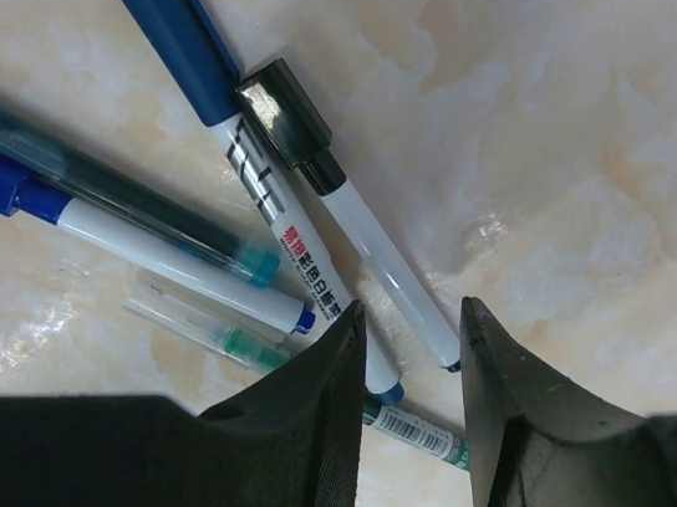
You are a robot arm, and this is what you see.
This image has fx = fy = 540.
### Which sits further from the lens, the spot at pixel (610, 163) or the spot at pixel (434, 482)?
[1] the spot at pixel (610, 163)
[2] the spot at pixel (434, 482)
2

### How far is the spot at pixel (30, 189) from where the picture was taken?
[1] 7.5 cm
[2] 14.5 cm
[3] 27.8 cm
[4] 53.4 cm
2

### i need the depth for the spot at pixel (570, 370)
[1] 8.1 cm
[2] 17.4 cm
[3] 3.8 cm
2

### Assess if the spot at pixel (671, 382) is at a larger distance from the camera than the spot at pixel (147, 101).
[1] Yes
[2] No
1

